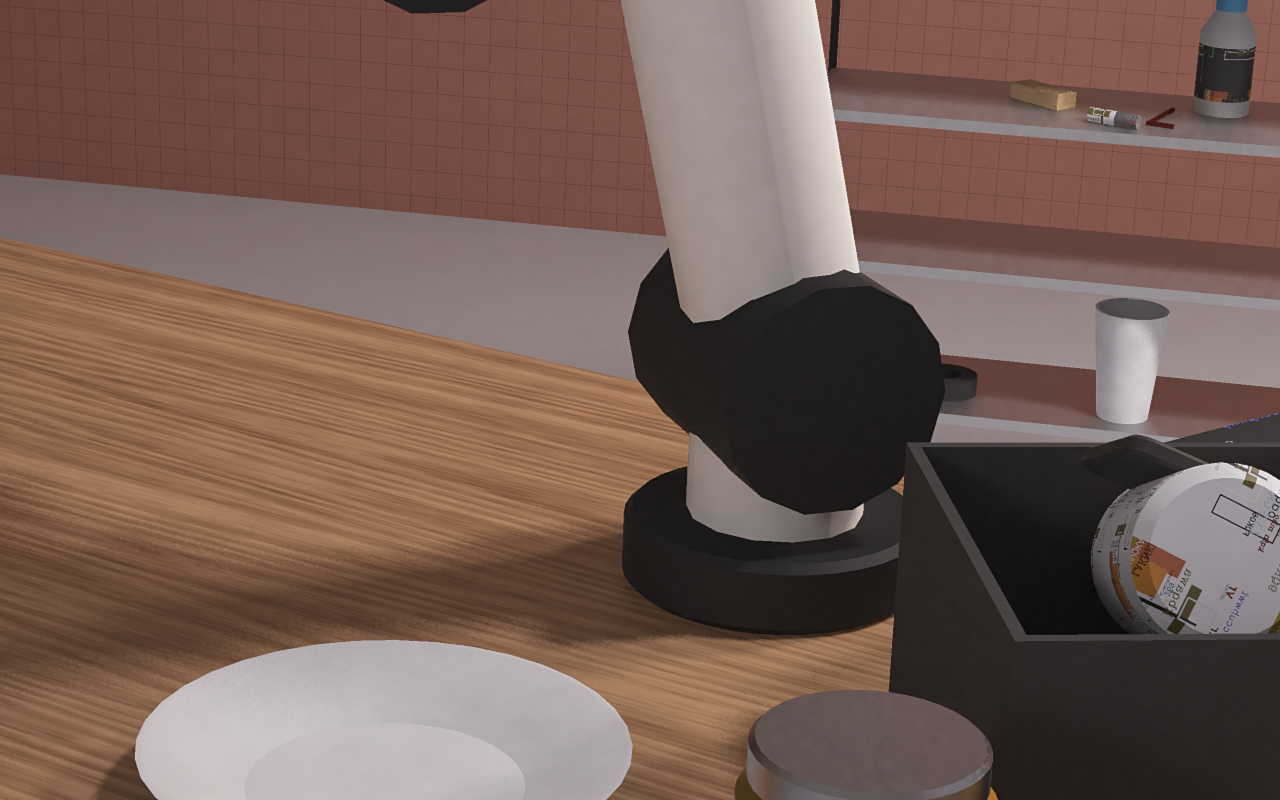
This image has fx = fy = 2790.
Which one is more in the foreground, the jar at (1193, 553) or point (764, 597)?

jar at (1193, 553)

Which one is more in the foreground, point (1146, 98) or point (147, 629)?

point (147, 629)

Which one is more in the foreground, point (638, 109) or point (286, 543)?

point (286, 543)

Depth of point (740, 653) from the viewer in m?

1.24

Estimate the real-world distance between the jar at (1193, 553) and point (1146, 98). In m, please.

1.79

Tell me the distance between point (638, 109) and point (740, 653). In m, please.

3.20

